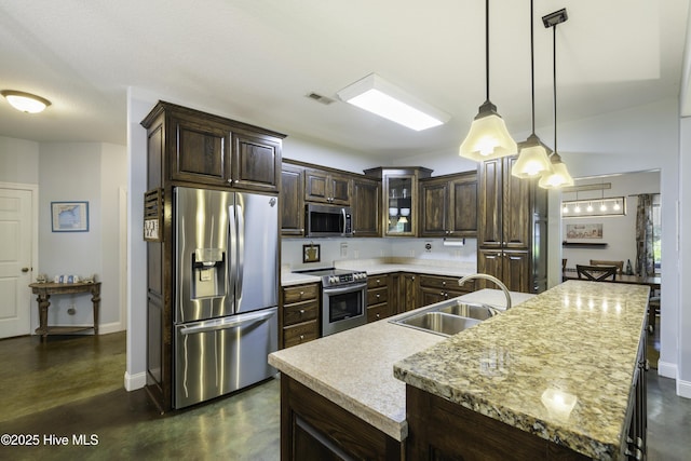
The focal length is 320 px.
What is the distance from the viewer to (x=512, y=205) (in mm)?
3498

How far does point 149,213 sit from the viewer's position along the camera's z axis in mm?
2680

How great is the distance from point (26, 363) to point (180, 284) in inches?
100.0

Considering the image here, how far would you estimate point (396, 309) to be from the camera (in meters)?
4.50

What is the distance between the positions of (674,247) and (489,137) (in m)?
2.88

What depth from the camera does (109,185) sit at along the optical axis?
14.9 ft

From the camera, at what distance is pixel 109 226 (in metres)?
4.55

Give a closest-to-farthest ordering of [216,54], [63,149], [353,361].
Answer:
[353,361] → [216,54] → [63,149]

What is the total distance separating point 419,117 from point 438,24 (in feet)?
4.24

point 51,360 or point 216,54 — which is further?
point 51,360

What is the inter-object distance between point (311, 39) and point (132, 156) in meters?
1.90

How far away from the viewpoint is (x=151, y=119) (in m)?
2.63

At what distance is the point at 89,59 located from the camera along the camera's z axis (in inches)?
92.7

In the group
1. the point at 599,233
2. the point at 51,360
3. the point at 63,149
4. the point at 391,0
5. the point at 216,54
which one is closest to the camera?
the point at 391,0

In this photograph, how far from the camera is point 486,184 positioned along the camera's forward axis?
12.1 ft

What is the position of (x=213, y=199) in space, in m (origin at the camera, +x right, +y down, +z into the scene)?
(-1.09, -0.26, 2.62)

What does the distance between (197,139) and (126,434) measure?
2242mm

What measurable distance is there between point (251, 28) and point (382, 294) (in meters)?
3.39

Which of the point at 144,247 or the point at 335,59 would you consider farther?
the point at 144,247

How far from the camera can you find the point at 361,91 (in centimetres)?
268

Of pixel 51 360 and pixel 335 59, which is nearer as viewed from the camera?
pixel 335 59

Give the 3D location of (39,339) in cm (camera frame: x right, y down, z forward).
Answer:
(-403, 144, 417)

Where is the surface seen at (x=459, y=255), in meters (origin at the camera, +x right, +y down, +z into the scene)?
(1.66, 0.36, 4.61)
